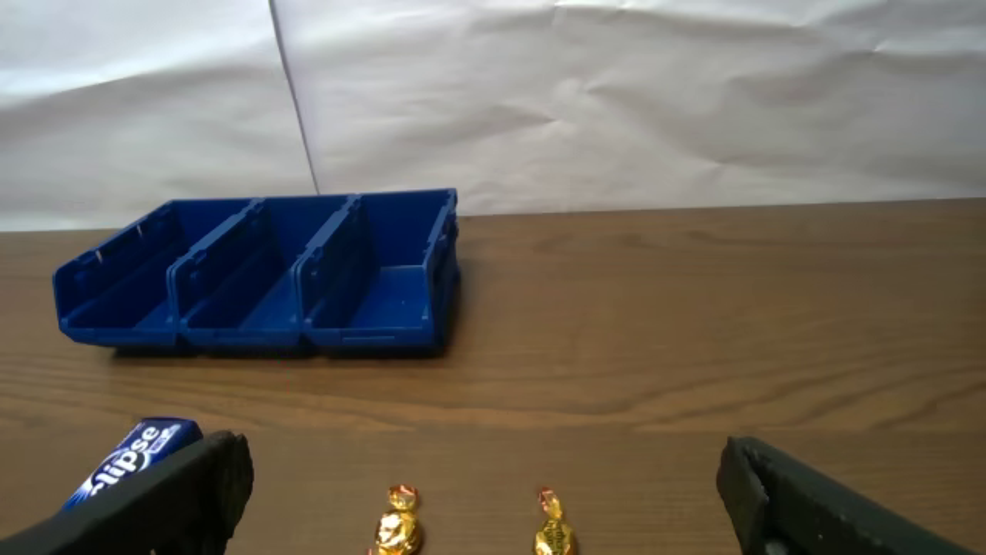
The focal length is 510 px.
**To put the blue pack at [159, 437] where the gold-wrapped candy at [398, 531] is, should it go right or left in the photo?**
Right

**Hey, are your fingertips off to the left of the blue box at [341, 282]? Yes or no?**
No

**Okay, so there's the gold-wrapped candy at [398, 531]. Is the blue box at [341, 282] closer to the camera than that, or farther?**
Farther

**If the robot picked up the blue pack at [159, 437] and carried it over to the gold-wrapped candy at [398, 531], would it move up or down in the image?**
Down

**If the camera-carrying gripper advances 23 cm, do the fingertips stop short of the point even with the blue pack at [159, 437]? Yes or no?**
No

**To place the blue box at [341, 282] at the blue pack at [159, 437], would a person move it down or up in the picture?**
Down

